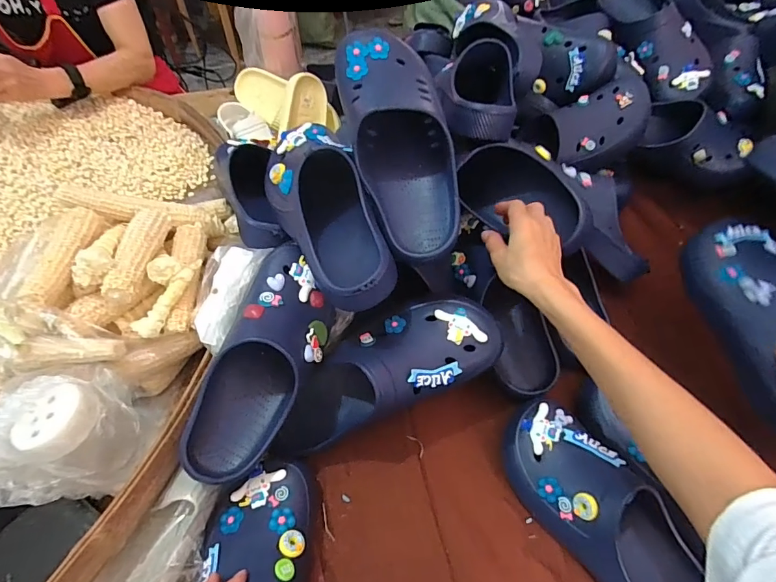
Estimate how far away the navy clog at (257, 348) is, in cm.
45.3
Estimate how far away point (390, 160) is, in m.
0.44
